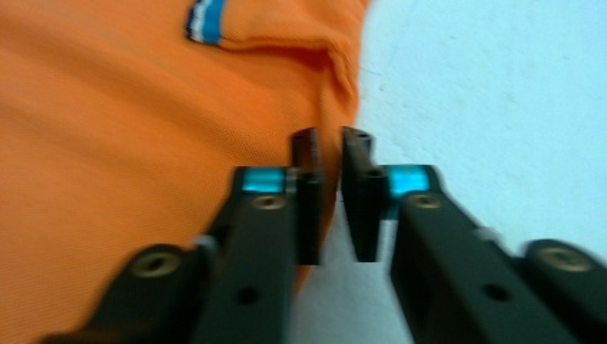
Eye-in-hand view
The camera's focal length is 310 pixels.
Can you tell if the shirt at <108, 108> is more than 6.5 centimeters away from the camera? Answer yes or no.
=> yes
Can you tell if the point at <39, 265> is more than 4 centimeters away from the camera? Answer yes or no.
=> yes
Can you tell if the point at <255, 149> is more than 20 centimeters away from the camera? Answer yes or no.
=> no
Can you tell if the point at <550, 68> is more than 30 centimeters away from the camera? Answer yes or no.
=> no
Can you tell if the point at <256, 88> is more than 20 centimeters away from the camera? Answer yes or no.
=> no
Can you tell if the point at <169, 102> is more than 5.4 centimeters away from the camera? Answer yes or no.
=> yes
